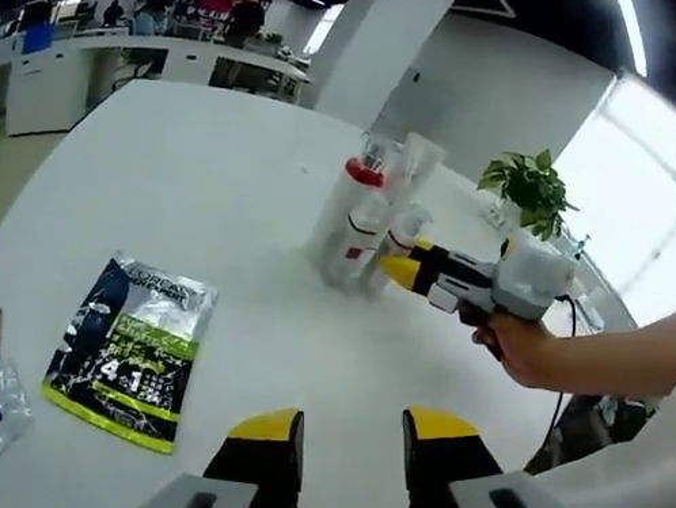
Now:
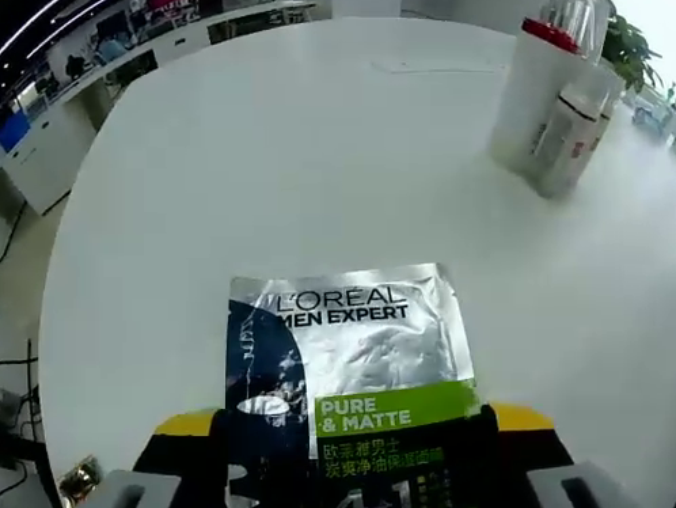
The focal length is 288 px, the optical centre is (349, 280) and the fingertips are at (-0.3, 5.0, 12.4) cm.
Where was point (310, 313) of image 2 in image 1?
[141, 280]
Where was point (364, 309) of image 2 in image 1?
[165, 289]
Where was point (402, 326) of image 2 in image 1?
[177, 305]
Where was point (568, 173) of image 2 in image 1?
[351, 272]
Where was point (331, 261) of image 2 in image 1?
[170, 266]
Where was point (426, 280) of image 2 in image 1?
[204, 293]
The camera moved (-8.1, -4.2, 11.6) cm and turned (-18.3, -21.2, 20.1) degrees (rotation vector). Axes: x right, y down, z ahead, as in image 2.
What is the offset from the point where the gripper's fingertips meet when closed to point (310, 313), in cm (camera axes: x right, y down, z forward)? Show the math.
Same point in image 1: (141, 280)
Lens distortion: too large to triangulate
Depth by eye: about 14.6 cm
Right of the camera = (x - centre x) * depth / focal length = (310 - 349) * 14.6 / 288 = -2.0 cm
Down from the camera = (y - centre y) * depth / focal length = (313 - 280) * 14.6 / 288 = 1.7 cm
From the fingertips = (right, down, depth) - fingertips = (-2.0, 1.7, 14.6) - (-0.3, 5.0, 12.4) = (-1.7, -3.3, 2.2) cm
If I closed now, would that point be between the fingertips? no
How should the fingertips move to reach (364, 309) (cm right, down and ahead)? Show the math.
Same point in image 1: (165, 289)
Lens distortion: too large to triangulate
Depth by eye: about 14.7 cm
Right of the camera = (x - centre x) * depth / focal length = (364 - 349) * 14.7 / 288 = 0.8 cm
Down from the camera = (y - centre y) * depth / focal length = (309 - 280) * 14.7 / 288 = 1.5 cm
From the fingertips = (right, down, depth) - fingertips = (0.8, 1.5, 14.7) - (-0.3, 5.0, 12.4) = (1.1, -3.5, 2.3) cm
If I closed now, would that point be between the fingertips? no
